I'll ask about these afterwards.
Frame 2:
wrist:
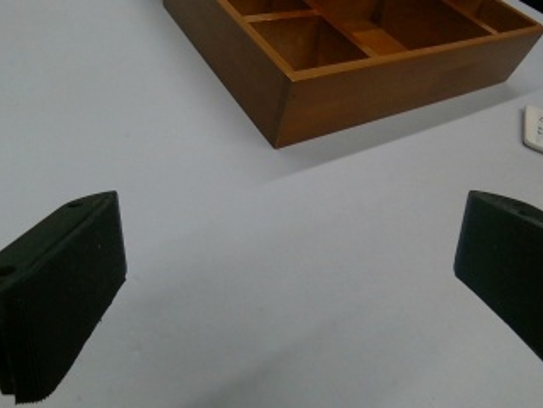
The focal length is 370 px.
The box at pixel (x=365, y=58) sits 22.8 cm from the camera.
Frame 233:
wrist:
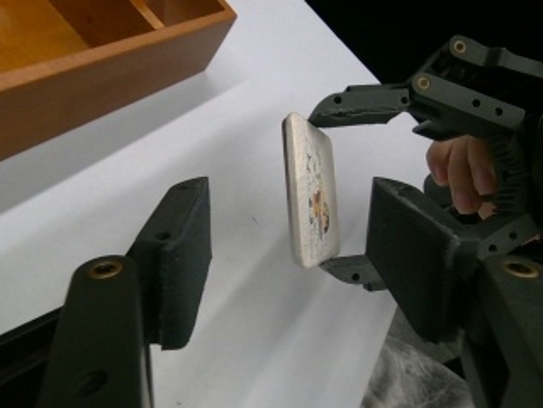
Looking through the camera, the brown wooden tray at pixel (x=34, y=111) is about 15.6 cm away.
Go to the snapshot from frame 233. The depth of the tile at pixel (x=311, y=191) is 14.4 cm.
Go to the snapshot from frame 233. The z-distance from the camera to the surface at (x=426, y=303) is 7.9 cm.
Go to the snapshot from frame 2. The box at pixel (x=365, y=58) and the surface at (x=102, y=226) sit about 19.9 cm from each other.
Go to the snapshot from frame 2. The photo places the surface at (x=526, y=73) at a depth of 36.3 cm.
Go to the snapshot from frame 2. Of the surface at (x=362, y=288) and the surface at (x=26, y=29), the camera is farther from the surface at (x=26, y=29).
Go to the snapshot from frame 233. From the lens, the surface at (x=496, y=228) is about 15.2 cm away.
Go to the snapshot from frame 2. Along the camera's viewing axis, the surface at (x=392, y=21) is 34.8 cm out.
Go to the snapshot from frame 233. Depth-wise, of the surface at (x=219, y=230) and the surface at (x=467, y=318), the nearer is the surface at (x=467, y=318).
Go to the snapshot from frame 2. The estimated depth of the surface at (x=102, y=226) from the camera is 8.2 cm.
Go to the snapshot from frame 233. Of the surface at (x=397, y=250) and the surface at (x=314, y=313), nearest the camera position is the surface at (x=397, y=250).
